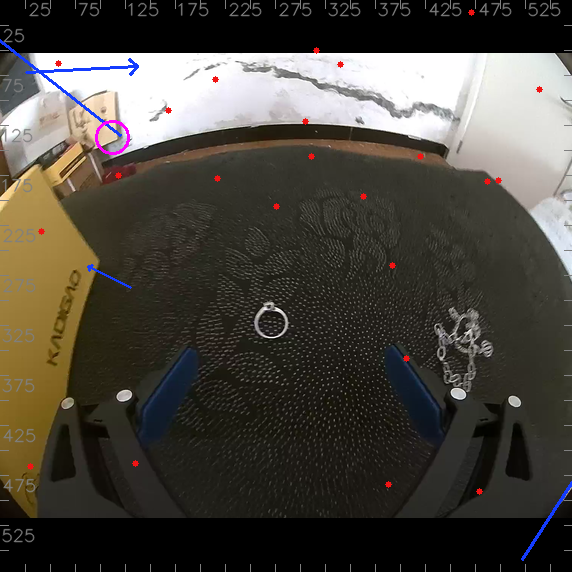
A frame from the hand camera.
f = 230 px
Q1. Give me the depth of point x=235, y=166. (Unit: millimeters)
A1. ~231 mm

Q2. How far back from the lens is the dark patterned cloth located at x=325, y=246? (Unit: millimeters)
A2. ~168 mm

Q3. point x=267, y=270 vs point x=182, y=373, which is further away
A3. Point x=267, y=270

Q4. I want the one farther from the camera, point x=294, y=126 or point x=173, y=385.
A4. Point x=294, y=126

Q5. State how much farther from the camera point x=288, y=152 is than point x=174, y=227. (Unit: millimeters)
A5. ~70 mm

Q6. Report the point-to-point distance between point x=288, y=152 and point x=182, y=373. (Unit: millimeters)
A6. ~259 mm

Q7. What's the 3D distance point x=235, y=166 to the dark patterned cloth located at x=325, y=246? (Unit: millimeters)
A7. ~148 mm

